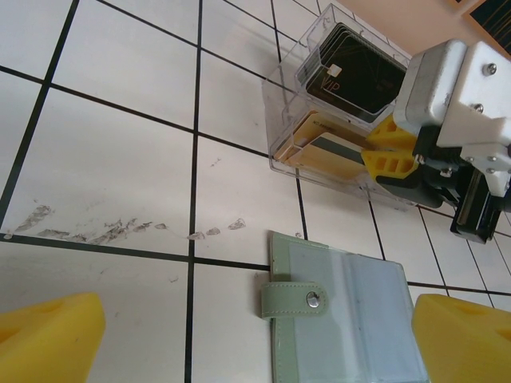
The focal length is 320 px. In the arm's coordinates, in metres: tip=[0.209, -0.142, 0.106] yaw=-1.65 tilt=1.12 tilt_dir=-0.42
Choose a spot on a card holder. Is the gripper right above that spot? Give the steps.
Card holder: at (338, 306)
Where the gripper would land: (150, 341)
Offset right in the image ~ 0.134 m
Offset up in the image ~ 0.032 m
Image right, in the arm's axes = (cos(yaw), sin(yaw)) = (cos(-1.65), sin(-1.65)) = (-0.079, -0.997)
Image up, in the arm's axes = (-sin(yaw), cos(yaw)) = (0.997, -0.079)
Move = offset right * image right + offset up * image up = 0.134 * (-0.079, -0.997) + 0.032 * (0.997, -0.079) = (0.021, -0.136) m
New position = tip + move = (0.209, -0.142) + (0.021, -0.136) = (0.230, -0.278) m
Distance to move = sqrt(0.021**2 + (-0.136)**2) = 0.138 m
Lined up (within 0.02 m)? 0.138 >= 0.02, so no
